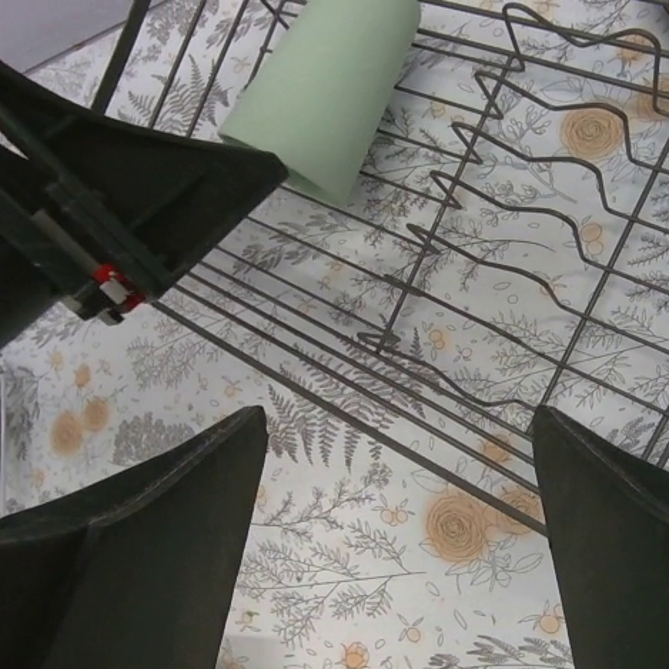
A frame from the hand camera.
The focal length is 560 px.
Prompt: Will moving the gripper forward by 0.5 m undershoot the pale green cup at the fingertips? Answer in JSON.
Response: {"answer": false}

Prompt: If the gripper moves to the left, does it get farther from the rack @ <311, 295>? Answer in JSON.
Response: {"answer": false}

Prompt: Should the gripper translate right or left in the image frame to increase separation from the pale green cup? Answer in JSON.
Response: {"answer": "right"}

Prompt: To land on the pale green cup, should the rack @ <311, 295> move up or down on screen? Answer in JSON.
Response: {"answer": "up"}

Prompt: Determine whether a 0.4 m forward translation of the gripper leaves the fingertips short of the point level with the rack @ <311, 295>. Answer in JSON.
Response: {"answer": false}

